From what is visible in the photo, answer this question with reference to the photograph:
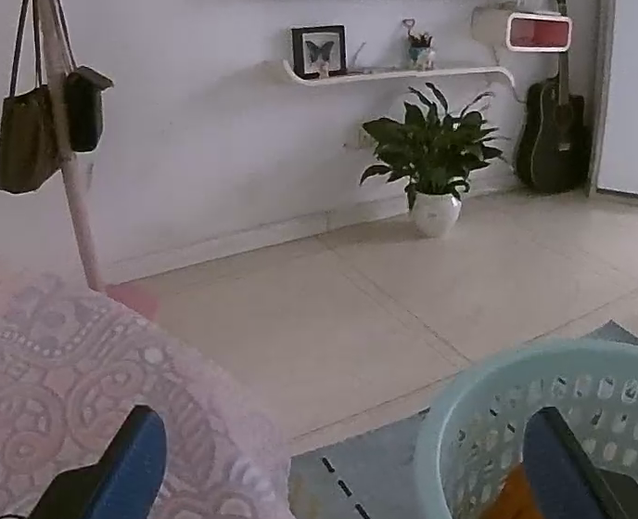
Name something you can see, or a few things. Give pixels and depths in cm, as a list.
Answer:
- blue rug [380,489]: 55.6 cm

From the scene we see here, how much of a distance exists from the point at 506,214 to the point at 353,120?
707 millimetres

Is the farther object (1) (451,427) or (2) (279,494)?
(1) (451,427)

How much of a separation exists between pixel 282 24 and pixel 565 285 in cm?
118.5

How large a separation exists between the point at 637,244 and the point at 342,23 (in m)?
1.313

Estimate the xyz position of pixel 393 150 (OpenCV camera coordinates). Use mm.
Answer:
(241, -355, 1832)

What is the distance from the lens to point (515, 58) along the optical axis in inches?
82.02

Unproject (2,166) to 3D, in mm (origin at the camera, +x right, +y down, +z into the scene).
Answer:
(-760, -226, 1209)

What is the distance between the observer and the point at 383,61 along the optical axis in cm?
185.9

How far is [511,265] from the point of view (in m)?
1.759

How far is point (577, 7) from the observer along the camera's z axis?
2129 mm

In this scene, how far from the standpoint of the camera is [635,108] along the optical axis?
6.835 feet

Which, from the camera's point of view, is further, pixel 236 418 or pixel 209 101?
pixel 209 101

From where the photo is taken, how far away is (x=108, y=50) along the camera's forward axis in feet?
4.810

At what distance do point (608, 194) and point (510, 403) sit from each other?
2.271m

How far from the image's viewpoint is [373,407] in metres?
1.222

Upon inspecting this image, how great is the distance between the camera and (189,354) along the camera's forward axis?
0.266m

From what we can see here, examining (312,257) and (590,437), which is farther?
(312,257)
